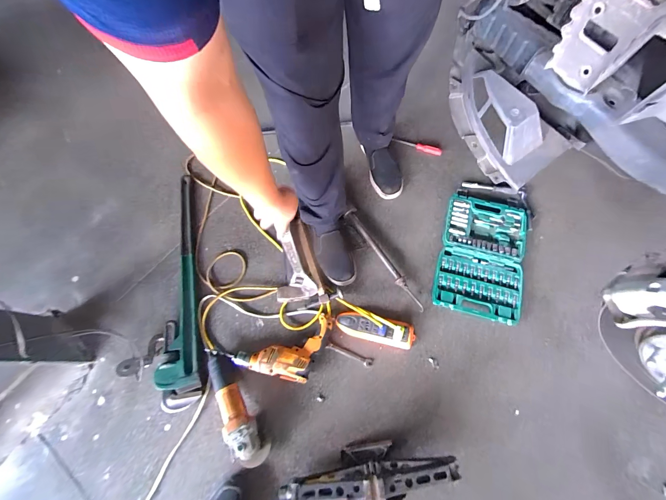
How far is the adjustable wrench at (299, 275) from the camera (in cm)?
78.0
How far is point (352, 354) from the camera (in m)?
0.879
